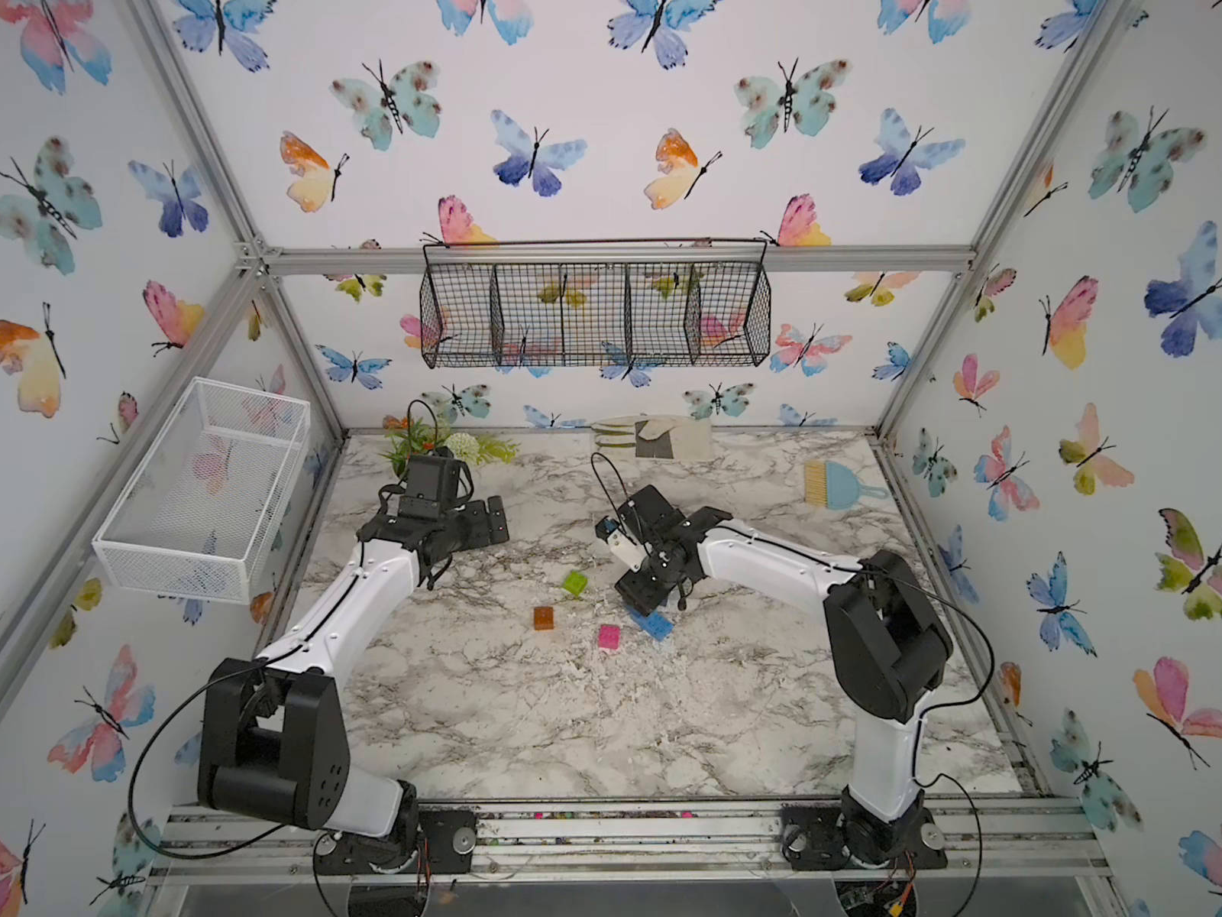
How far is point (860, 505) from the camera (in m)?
1.11
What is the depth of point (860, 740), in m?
0.61
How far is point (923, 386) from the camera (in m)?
1.15
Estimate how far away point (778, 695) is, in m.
0.88
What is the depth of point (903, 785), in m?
0.61
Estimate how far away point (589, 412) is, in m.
1.25
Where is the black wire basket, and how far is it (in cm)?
(721, 315), 101.8 cm
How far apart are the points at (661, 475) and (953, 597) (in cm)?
57.0
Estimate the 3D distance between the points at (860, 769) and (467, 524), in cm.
54.9
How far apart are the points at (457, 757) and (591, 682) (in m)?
0.22
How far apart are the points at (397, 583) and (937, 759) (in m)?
0.79
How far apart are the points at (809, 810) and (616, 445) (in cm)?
72.7
